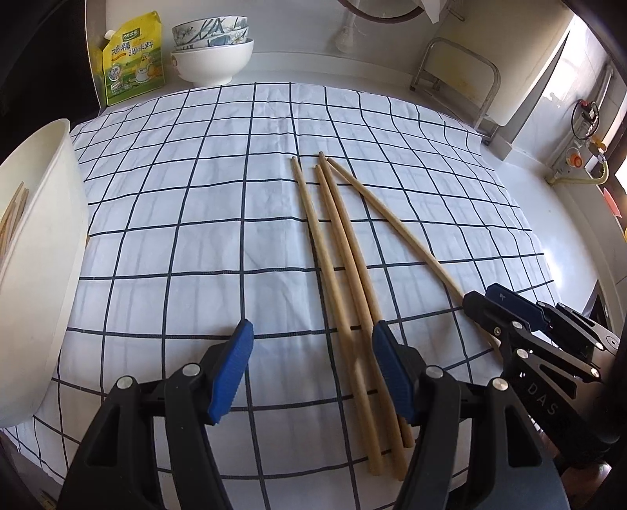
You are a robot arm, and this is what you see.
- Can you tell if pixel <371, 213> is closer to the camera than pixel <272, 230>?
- No
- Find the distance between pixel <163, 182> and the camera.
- 16.6 cm
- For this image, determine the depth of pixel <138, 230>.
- 14.1 cm
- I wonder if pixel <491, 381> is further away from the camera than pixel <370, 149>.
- No
